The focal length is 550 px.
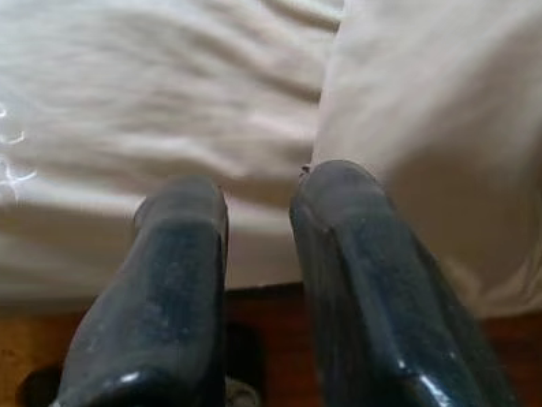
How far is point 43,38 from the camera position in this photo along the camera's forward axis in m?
0.24

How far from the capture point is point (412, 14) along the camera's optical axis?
0.18m

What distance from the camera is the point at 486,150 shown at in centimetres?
18.2

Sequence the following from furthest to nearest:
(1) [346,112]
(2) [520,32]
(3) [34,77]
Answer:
(3) [34,77] → (1) [346,112] → (2) [520,32]

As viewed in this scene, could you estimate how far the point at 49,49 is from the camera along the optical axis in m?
0.24

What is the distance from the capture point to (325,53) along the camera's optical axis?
0.23 metres

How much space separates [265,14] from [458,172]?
0.351 feet

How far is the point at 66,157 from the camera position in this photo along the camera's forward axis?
24.3 centimetres

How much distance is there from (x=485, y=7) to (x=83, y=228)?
0.627 ft

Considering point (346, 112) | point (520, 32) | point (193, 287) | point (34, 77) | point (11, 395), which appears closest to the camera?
point (193, 287)

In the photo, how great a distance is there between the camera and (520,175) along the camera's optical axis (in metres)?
0.19

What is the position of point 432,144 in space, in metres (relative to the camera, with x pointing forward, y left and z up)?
(0.182, -0.052, 0.019)

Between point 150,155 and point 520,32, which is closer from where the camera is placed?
point 520,32

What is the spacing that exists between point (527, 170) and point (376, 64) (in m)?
0.06

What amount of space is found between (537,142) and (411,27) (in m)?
0.06

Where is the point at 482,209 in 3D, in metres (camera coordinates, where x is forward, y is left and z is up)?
(0.209, -0.080, -0.003)

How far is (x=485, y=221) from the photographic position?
0.22 meters

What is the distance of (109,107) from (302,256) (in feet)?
0.58

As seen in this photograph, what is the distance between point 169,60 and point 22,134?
7.5cm

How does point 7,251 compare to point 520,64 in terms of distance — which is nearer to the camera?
point 520,64

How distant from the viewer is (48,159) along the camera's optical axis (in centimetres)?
24.4

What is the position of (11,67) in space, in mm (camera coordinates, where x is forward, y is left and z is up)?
(245, 118, 61)

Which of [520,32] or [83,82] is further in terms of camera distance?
[83,82]
